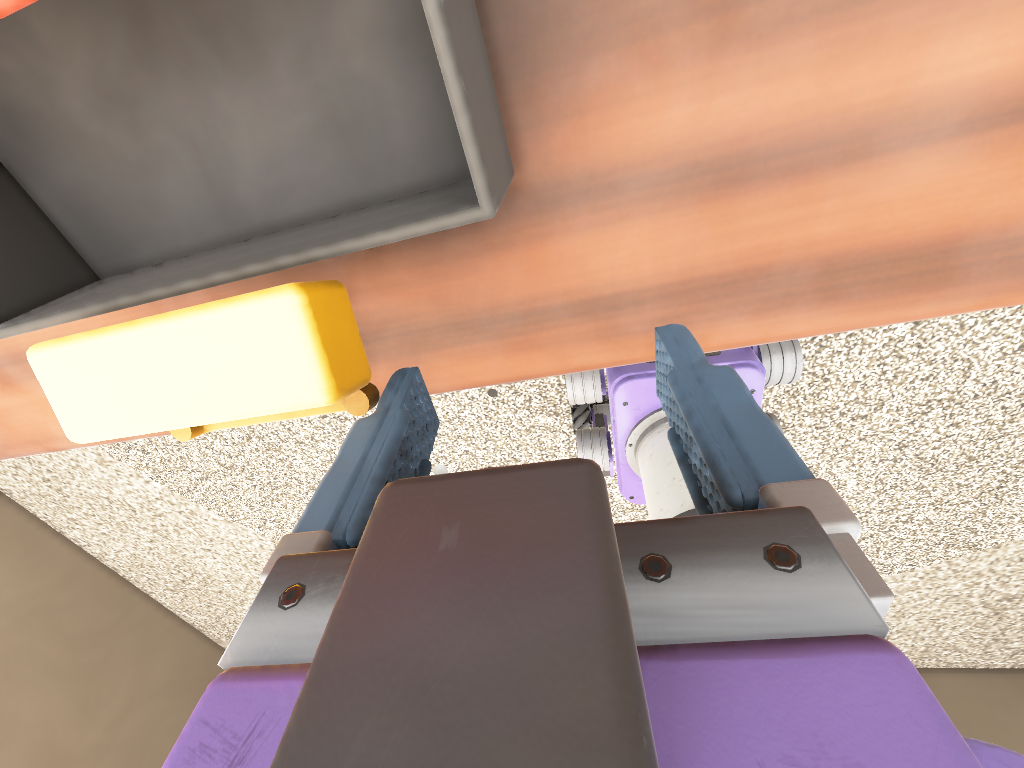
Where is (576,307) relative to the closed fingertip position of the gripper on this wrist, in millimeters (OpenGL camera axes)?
(18, 31, -24)

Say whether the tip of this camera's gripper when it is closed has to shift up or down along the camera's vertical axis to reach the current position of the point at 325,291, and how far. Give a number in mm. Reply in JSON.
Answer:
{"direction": "up", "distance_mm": 24}

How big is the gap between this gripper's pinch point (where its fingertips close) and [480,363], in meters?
0.05

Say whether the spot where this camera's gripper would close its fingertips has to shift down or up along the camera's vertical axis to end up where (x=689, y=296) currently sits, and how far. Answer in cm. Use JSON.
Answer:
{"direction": "up", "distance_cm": 3.4}

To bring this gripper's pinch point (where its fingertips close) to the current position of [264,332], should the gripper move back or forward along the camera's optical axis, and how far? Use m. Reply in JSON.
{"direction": "back", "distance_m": 0.048}

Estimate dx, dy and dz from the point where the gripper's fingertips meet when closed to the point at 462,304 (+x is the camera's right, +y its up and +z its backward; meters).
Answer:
(-0.032, 0.033, -0.029)

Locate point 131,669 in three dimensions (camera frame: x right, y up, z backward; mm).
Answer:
(-1909, -1432, -2107)

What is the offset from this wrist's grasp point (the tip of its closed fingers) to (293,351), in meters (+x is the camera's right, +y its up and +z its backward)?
(-0.067, 0.007, 0.048)

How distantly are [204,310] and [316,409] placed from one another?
0.167 feet

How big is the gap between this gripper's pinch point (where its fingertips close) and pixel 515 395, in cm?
103.1

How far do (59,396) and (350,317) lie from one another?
0.309ft

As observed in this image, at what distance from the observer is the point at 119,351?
4.74 inches

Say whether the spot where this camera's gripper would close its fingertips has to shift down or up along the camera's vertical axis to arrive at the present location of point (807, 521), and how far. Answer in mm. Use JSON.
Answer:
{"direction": "down", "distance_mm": 23}

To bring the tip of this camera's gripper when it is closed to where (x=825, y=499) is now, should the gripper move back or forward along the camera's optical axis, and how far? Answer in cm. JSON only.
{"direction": "back", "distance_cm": 8.2}

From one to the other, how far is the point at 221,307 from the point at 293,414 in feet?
0.18

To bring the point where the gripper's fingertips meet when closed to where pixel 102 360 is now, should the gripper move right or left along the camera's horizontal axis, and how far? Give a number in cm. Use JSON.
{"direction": "left", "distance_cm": 12.9}

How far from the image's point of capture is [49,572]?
1866mm

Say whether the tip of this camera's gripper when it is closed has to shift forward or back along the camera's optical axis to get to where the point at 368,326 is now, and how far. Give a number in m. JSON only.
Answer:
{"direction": "forward", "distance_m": 0.040}

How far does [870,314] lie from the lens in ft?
0.56

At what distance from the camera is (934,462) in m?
1.18
